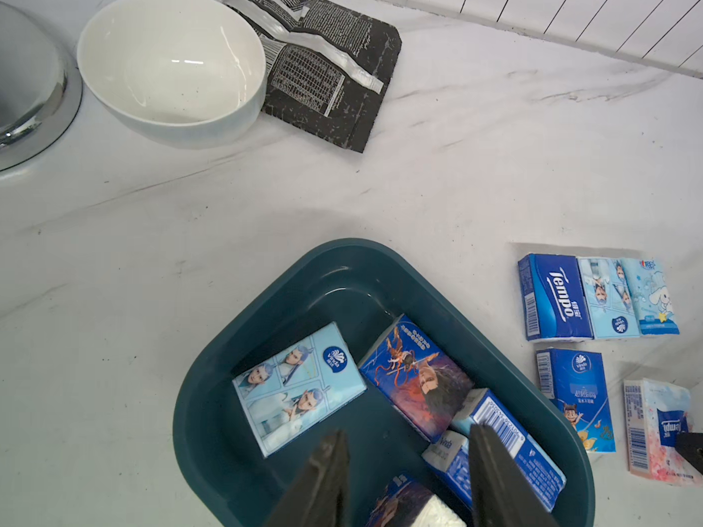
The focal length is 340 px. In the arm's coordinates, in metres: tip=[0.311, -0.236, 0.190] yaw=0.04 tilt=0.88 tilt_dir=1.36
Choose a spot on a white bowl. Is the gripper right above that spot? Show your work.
White bowl: pixel (170, 58)
Where the gripper would land: (337, 412)
Error right in the picture: about -0.152 m
Error up in the picture: about 0.254 m
Picture right, in the arm's axes = (cos(yaw), sin(yaw)) = (cos(0.04), sin(0.04)) = (0.999, 0.040)
Picture up, in the arm's axes = (-sin(yaw), cos(yaw)) = (-0.040, 0.999)
Move = error right * picture right + error up * picture up = -0.152 * (0.999, 0.040) + 0.254 * (-0.040, 0.999) = (-0.162, 0.248) m
Goal = tip + move = (0.311, -0.236) + (-0.162, 0.248) = (0.149, 0.012) m
Length of the move = sqrt((-0.162)^2 + 0.248^2) = 0.296 m
Lined up (within 0.02 m)? 0.296 >= 0.02, so no
